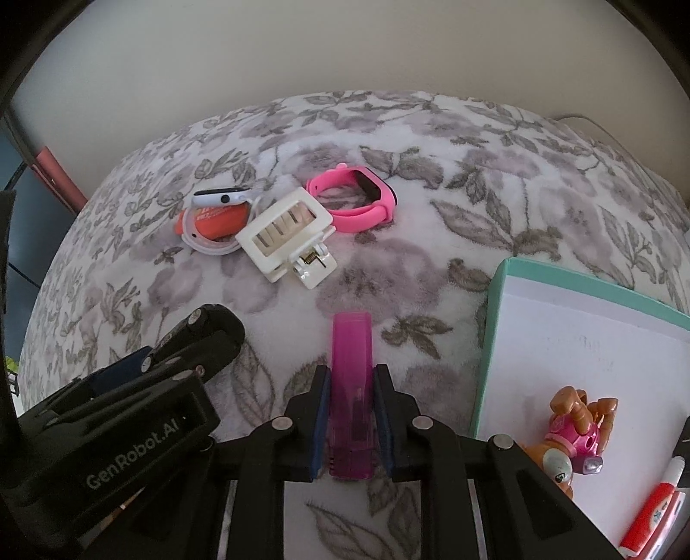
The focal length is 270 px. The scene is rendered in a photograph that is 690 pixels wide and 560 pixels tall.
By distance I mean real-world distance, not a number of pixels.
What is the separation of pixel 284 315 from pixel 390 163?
0.440 feet

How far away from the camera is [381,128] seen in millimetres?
214

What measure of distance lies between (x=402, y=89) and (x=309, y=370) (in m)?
0.363

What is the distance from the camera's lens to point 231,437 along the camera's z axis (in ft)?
0.401

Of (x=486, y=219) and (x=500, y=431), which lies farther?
(x=486, y=219)

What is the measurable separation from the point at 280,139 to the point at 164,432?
0.928 ft

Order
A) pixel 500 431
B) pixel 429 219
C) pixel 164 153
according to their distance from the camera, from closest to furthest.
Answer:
pixel 500 431 < pixel 429 219 < pixel 164 153

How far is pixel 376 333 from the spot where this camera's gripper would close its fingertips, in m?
0.025

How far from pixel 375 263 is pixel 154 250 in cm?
20.3

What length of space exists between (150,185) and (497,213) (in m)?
0.432

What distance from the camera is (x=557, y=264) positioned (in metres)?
0.131

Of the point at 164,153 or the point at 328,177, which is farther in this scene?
the point at 164,153

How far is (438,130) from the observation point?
0.663ft

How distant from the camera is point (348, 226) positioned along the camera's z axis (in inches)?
6.20

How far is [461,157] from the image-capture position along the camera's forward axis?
181mm

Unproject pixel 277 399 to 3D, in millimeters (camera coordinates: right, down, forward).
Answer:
(-37, 50, 129)

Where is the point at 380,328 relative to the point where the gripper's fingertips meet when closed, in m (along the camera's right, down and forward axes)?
(0.015, -0.024, 0.006)

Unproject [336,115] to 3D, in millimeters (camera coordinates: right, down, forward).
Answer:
(-15, -211, 243)

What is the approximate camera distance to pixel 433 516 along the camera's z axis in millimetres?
41

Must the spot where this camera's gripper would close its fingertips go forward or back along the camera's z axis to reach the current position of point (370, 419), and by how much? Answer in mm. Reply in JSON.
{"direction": "back", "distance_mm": 24}

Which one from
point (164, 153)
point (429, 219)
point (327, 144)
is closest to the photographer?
point (429, 219)

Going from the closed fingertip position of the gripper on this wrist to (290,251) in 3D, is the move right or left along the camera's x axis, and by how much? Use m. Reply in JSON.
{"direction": "left", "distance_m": 0.033}

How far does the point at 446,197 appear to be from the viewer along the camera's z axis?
0.540 ft

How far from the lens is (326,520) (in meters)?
0.098

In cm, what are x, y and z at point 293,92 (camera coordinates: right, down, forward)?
(-8.8, -32.9, 31.0)

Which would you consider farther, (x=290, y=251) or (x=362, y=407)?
(x=290, y=251)

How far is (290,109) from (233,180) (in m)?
0.155
